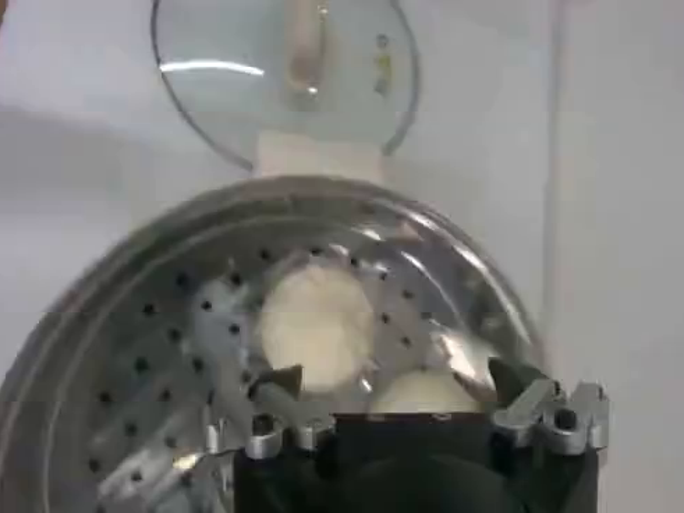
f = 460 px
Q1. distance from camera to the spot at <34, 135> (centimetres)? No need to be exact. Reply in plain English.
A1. From the viewpoint of this photo, the spot at <34, 135> is 42 centimetres away.

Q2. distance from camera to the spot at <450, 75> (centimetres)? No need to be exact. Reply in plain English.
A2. From the viewpoint of this photo, the spot at <450, 75> is 54 centimetres away.

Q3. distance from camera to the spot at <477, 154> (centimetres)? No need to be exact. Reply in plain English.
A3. From the viewpoint of this photo, the spot at <477, 154> is 53 centimetres away.

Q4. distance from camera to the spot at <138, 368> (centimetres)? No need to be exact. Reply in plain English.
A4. From the viewpoint of this photo, the spot at <138, 368> is 27 centimetres away.

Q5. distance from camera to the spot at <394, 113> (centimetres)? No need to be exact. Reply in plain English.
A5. From the viewpoint of this photo, the spot at <394, 113> is 51 centimetres away.

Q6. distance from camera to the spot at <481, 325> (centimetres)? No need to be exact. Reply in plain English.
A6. From the viewpoint of this photo, the spot at <481, 325> is 29 centimetres away.

